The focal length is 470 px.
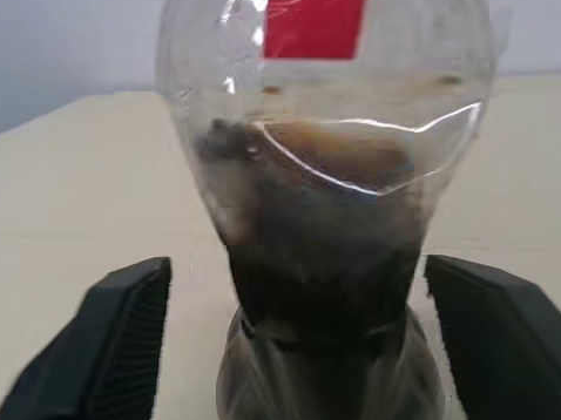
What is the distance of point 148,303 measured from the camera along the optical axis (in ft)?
0.267

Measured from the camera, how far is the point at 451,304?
0.091m

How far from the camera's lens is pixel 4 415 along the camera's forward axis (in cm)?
5.8

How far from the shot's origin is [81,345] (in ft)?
0.209

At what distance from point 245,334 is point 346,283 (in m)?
0.023

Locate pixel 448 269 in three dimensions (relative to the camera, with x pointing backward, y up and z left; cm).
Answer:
(-9.3, -1.2, -3.4)

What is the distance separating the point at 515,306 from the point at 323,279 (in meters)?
0.030

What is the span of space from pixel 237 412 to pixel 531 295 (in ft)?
0.201

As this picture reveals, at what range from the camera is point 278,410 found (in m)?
0.088

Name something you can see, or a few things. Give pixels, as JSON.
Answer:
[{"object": "bottle", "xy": [325, 238]}]

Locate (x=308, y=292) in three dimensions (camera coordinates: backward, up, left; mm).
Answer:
(-75, -13, -4)

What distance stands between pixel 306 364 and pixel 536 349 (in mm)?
36

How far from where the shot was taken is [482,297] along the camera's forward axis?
0.079 meters

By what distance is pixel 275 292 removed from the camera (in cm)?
7.5

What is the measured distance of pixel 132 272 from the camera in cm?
8.7
